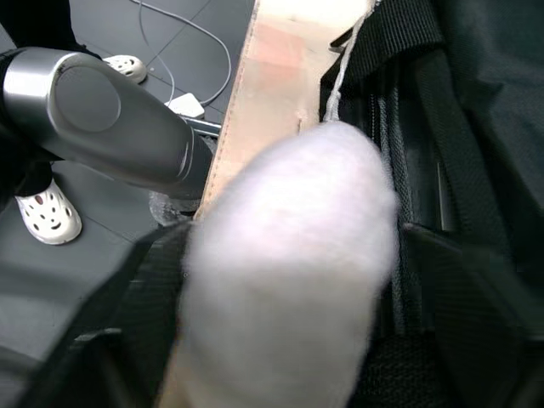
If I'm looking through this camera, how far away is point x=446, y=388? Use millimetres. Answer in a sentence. From where the picture was taken, point x=446, y=388 is about 73 millimetres away.
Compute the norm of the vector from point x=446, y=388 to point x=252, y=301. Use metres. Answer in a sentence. From point x=446, y=388 to point x=252, y=301 it is 0.047 metres.
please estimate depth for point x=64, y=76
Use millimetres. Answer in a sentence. The depth of point x=64, y=76 is 234 millimetres.
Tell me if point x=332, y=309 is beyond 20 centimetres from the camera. no
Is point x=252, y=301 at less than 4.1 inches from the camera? yes
